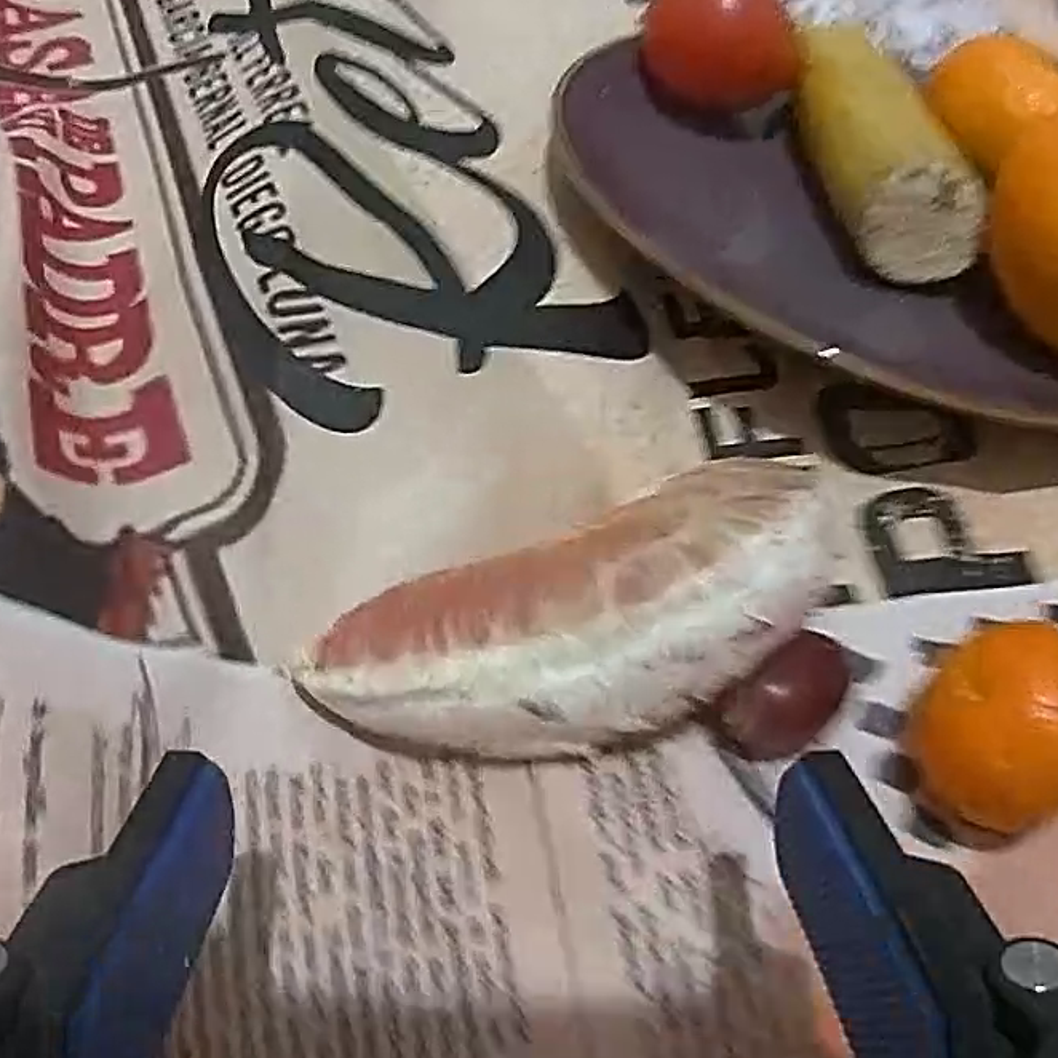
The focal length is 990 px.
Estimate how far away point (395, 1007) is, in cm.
13.8
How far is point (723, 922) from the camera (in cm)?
14.9
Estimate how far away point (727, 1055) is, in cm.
13.5
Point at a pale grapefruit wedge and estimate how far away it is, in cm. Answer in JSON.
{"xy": [579, 628], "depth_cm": 15.5}
